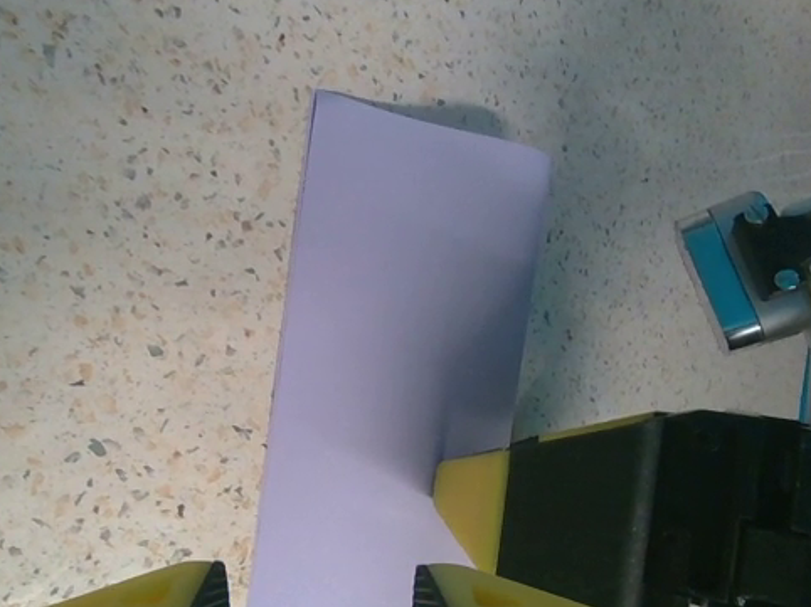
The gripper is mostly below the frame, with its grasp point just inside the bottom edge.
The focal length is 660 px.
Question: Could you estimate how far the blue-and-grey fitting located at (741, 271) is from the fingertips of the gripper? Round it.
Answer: around 15 centimetres

